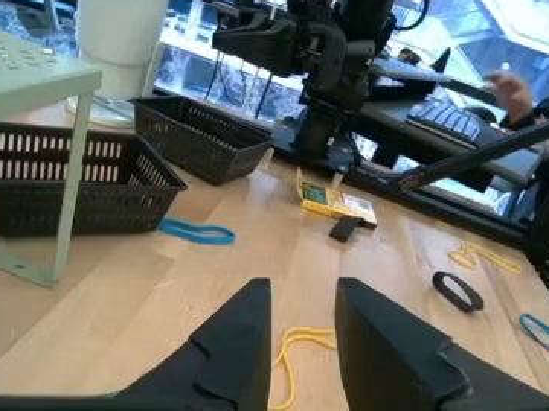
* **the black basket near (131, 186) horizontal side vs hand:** Left
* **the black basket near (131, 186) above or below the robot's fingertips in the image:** Above
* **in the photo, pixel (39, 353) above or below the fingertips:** Below
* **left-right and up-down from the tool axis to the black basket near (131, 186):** 11 centimetres to the left, 6 centimetres down
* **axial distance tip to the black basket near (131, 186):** 28 centimetres
